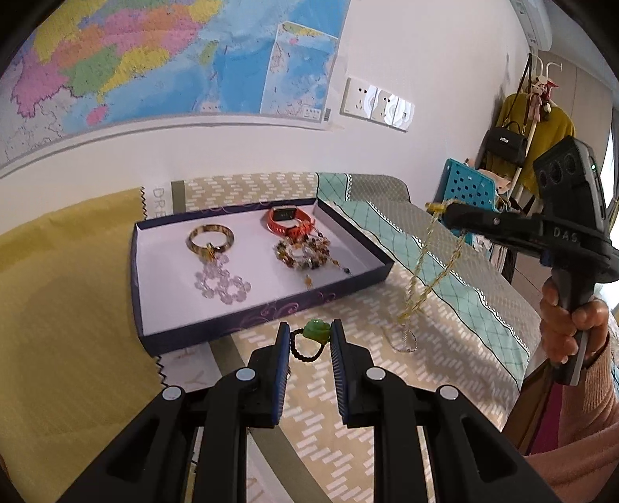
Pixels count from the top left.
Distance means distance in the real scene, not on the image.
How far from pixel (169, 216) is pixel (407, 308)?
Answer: About 32.8 cm apart.
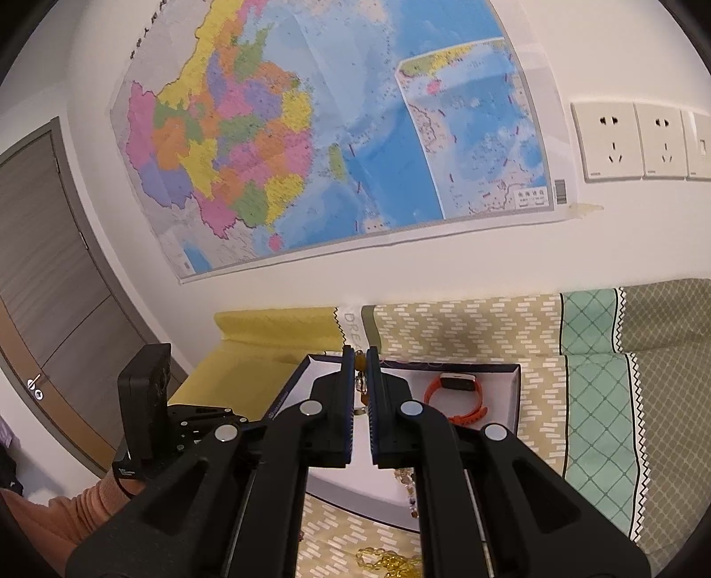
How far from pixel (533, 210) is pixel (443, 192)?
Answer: About 10.8 cm apart.
